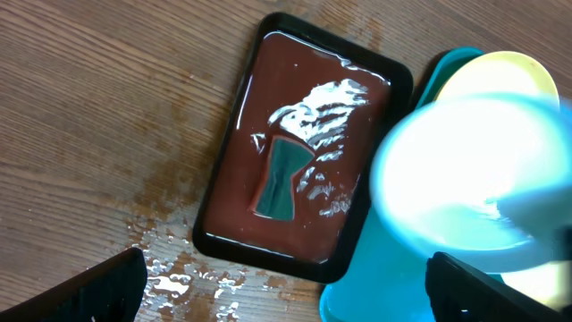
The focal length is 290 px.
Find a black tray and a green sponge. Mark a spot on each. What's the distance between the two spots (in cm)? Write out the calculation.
Black tray: at (326, 272), depth ≈ 37.5 cm
Green sponge: at (290, 156), depth ≈ 35.2 cm
Difference across the image ≈ 15.7 cm
Depth difference = 37.5 − 35.2 = 2.3 cm
Total distance = √(difference across the image² + depth difference²) = √(15.7² + 2.3²) = 15.9 cm
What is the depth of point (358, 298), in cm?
39.9
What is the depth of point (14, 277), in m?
0.32
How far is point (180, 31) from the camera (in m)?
0.32
